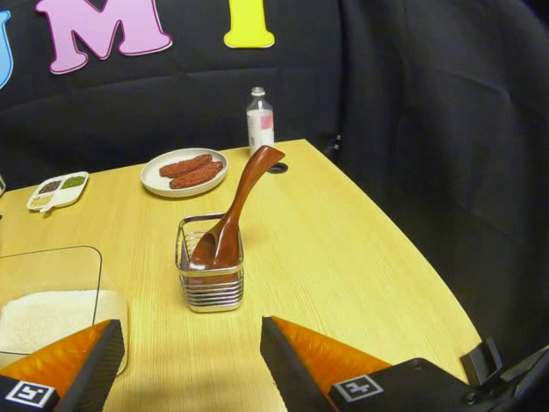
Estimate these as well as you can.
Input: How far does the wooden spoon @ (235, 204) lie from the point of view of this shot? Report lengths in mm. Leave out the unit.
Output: 332
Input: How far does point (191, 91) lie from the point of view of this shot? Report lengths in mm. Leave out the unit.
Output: 734
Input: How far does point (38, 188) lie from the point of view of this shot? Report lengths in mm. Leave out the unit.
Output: 558
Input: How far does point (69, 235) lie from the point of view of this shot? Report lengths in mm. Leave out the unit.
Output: 436
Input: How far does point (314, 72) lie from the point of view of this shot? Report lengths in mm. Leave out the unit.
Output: 859
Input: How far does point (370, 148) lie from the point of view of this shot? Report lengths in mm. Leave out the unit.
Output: 942
